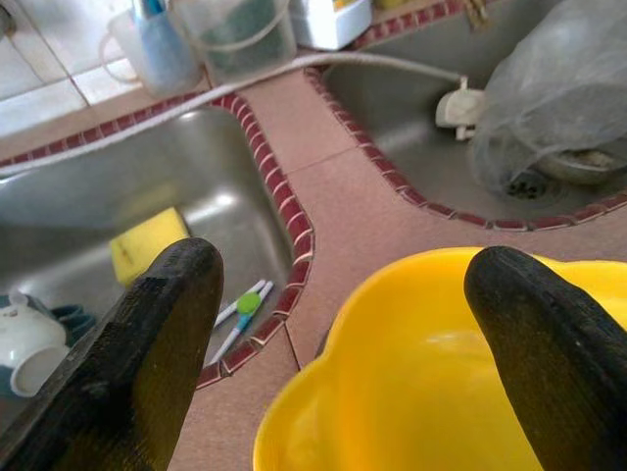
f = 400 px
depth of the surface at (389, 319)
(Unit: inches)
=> 6 in
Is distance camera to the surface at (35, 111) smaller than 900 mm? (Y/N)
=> Y
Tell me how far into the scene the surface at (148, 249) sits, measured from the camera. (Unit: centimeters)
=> 47 cm
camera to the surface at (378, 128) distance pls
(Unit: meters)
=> 0.51 m
